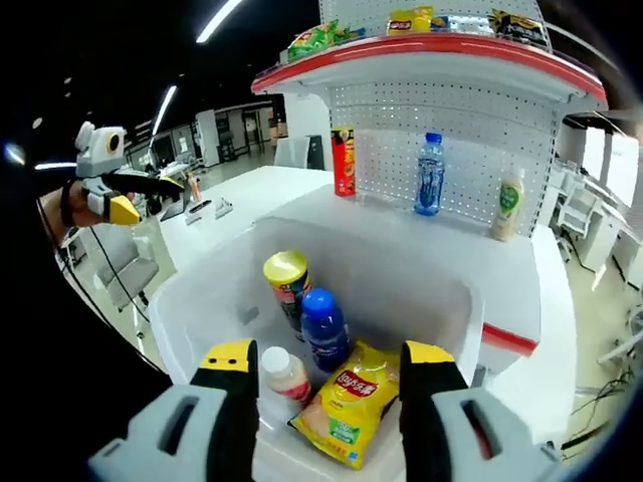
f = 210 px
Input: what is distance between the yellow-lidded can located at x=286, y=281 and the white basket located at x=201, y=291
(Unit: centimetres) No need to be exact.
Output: around 17 cm
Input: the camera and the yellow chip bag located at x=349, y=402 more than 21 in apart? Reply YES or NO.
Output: NO
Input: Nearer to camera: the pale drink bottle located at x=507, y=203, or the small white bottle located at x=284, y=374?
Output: the small white bottle
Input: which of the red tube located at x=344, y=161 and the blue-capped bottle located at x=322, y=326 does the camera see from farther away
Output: the red tube
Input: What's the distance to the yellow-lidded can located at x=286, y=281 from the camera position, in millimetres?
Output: around 299 mm
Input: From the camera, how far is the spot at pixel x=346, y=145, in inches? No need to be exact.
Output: around 22 in
